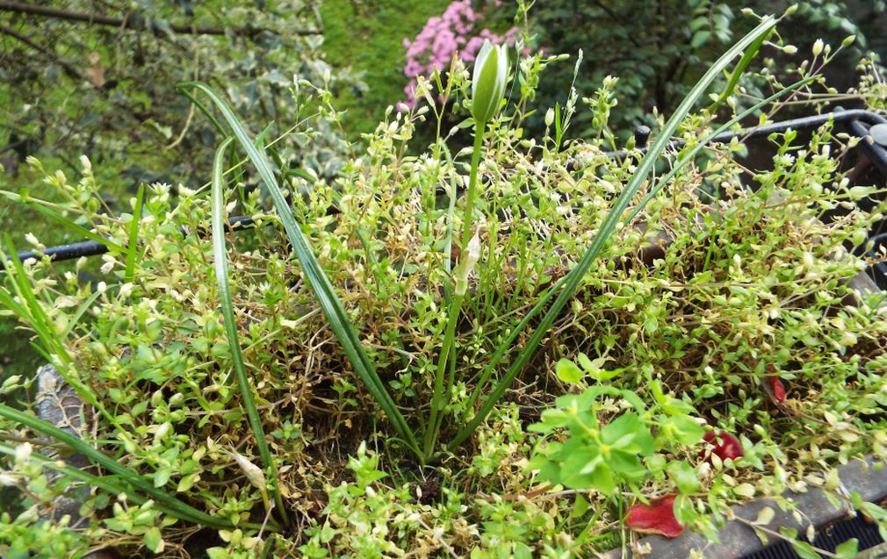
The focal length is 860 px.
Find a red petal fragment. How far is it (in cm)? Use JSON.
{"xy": [654, 518], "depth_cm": 31.7}
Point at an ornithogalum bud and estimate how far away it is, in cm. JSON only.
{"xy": [489, 81], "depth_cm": 28.0}
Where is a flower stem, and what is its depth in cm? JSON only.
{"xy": [453, 303], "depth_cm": 31.0}
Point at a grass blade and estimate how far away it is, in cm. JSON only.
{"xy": [609, 225], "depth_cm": 30.5}
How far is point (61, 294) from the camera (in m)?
0.320
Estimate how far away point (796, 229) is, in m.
0.396
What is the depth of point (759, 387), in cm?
37.7
